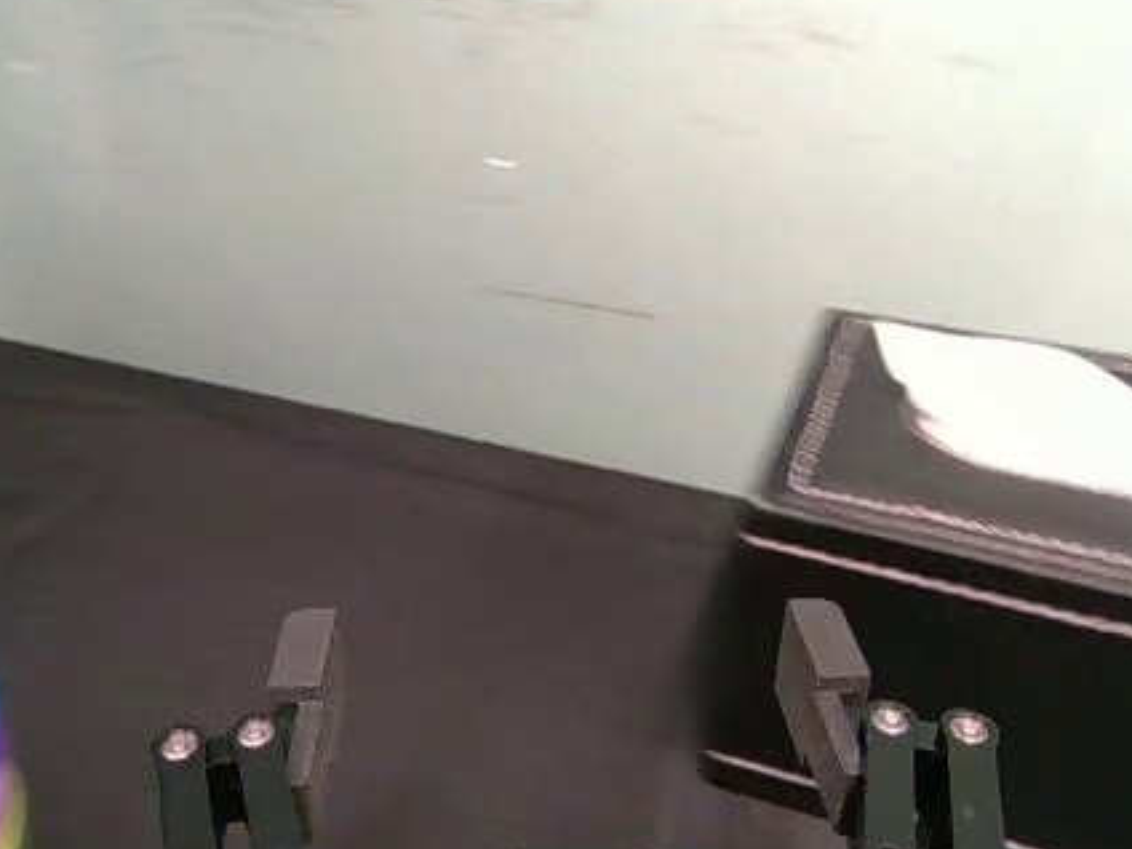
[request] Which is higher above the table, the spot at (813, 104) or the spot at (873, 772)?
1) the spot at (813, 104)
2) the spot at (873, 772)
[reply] 2)
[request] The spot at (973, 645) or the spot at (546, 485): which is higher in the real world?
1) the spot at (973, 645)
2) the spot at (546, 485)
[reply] 1)
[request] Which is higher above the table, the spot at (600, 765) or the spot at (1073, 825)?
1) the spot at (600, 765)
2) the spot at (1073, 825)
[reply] 2)
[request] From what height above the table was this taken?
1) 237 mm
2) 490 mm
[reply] 1)
